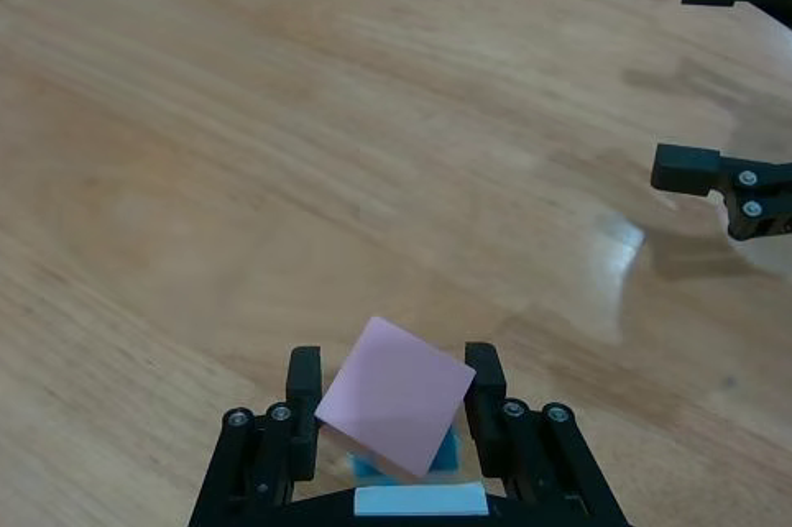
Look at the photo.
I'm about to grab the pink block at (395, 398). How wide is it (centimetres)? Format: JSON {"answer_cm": 2.9}
